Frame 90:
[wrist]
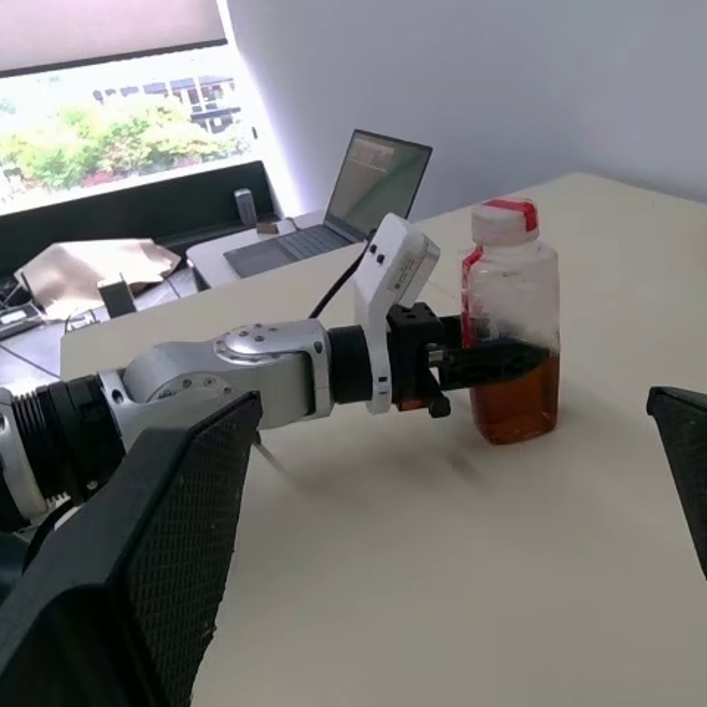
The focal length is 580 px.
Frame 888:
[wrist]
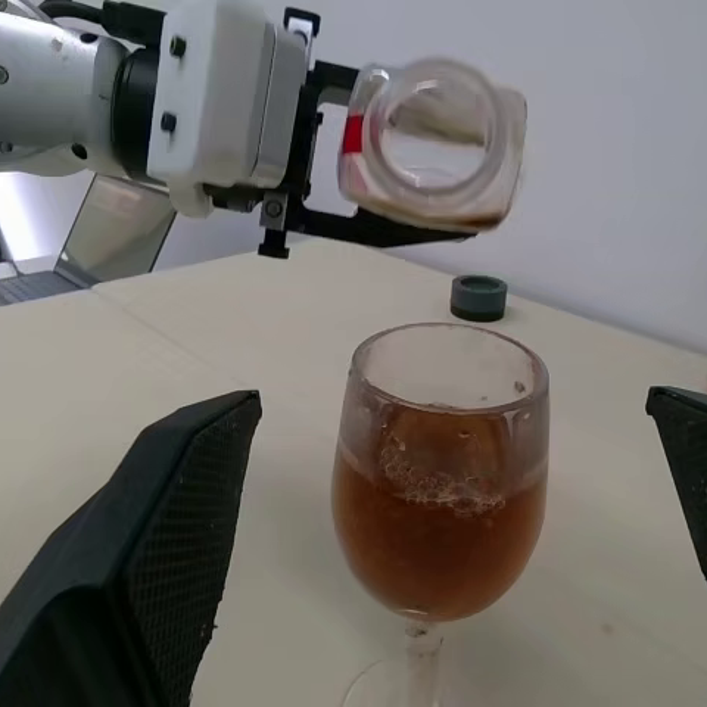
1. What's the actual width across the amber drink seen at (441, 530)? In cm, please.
6.6
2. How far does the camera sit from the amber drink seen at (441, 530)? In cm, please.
16.0
